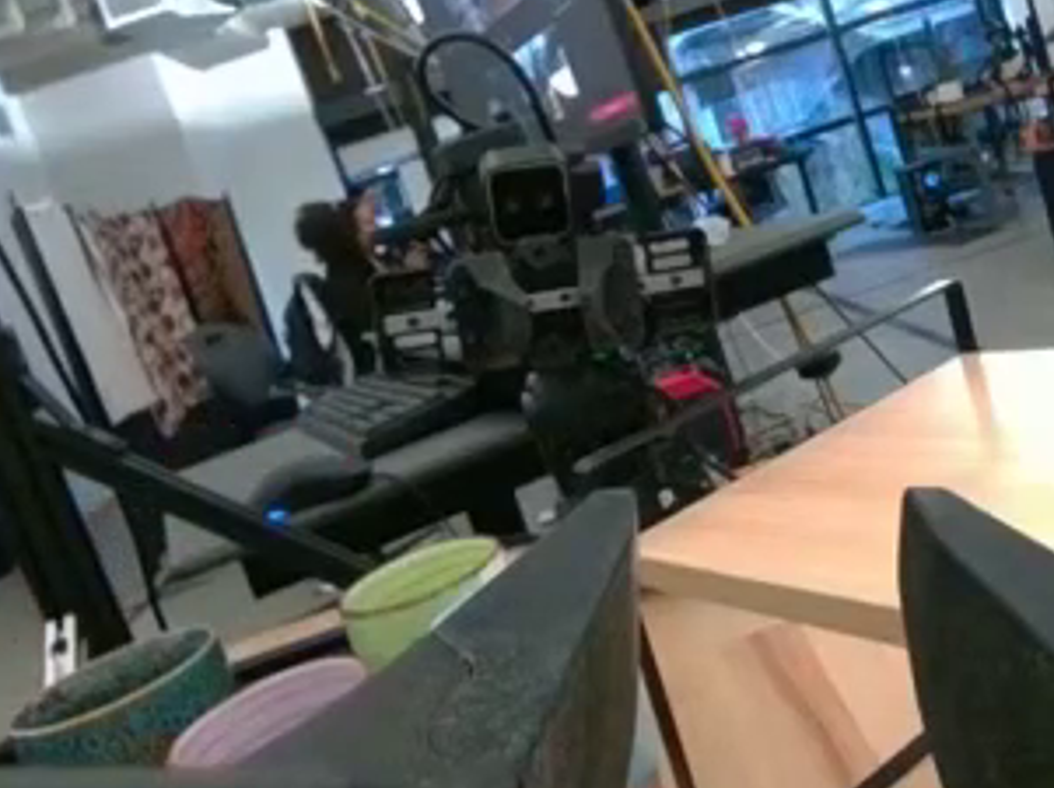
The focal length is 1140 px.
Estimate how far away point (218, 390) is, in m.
4.469
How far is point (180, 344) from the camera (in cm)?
476.0
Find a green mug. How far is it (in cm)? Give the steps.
Location: (421, 586)
Edges: (350, 641), (471, 540)
Apparent span = sqrt((471 - 350)^2 + (641 - 540)^2) = 158 px
Physical span ≈ 8.7 cm
Depth = focal length * physical span / apparent span = 1140 * 8.7 / 158 = 62.8 cm
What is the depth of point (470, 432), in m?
1.133
